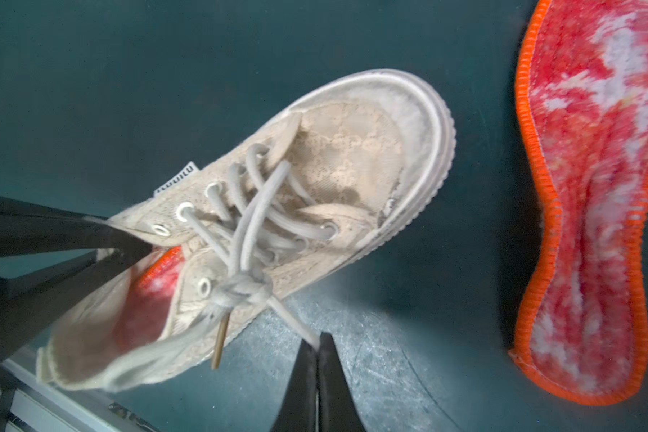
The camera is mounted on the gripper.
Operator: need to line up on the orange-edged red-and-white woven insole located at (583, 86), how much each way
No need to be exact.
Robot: 153 mm to the right, 87 mm up
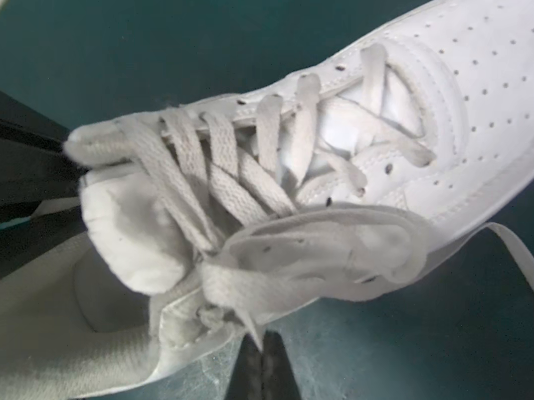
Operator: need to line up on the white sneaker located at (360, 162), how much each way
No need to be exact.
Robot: 34 mm to the right, 35 mm up
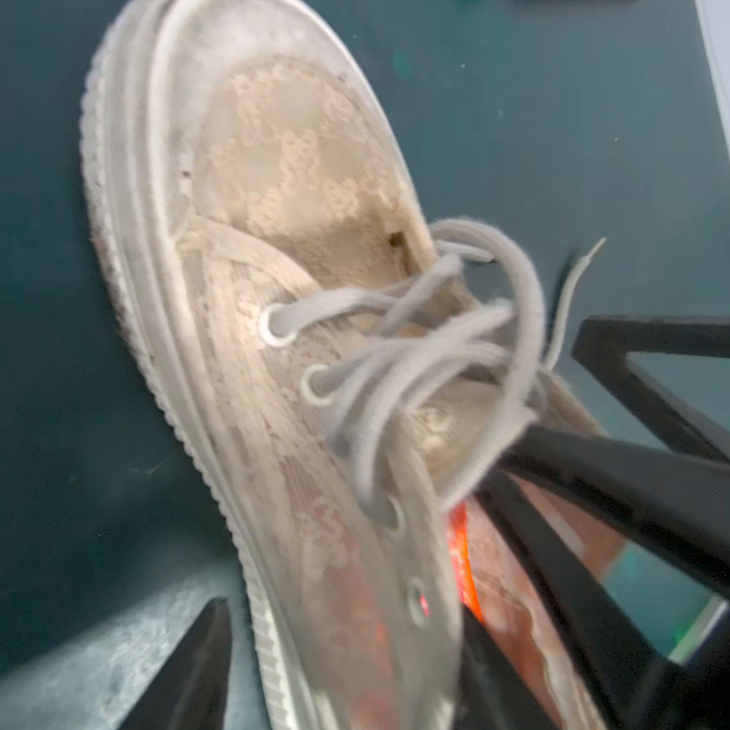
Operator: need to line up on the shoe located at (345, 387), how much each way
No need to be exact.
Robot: 1 mm to the right, 40 mm up
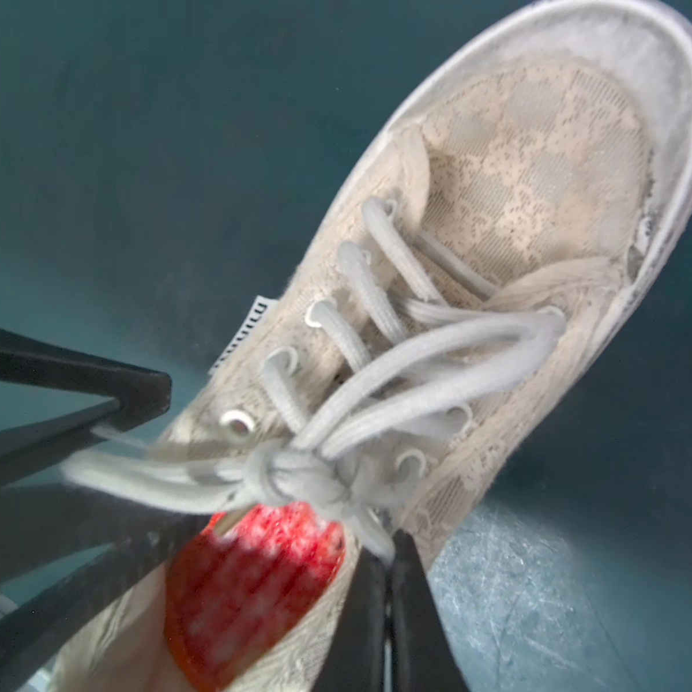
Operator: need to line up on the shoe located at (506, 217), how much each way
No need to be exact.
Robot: 40 mm to the right, 64 mm up
